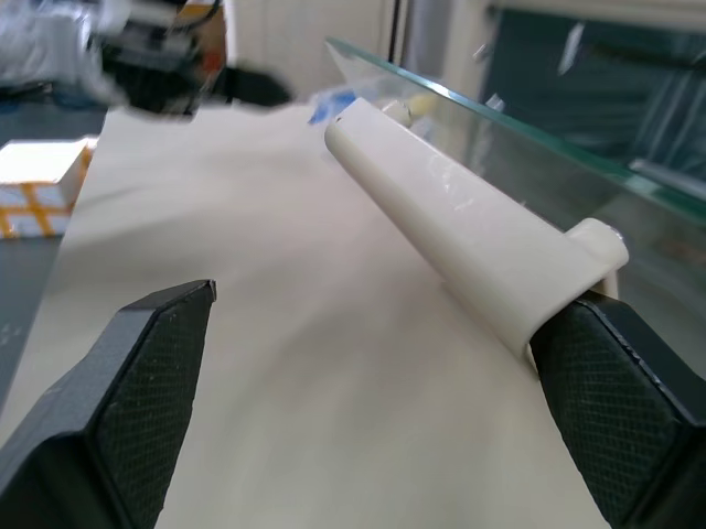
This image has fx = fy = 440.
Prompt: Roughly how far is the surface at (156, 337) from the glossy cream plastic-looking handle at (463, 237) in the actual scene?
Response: Around 6.4 centimeters

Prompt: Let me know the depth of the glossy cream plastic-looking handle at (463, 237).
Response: Around 9.5 centimeters

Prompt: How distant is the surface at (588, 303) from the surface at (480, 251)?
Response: Around 2.3 centimeters

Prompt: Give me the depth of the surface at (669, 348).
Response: Around 6.6 centimeters

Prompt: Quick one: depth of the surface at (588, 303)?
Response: Around 7.5 centimeters

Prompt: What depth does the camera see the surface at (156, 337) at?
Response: Around 7.1 centimeters

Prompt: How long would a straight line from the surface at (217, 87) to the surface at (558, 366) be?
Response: Around 29.9 centimeters

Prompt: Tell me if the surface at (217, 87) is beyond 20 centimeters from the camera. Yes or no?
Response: Yes

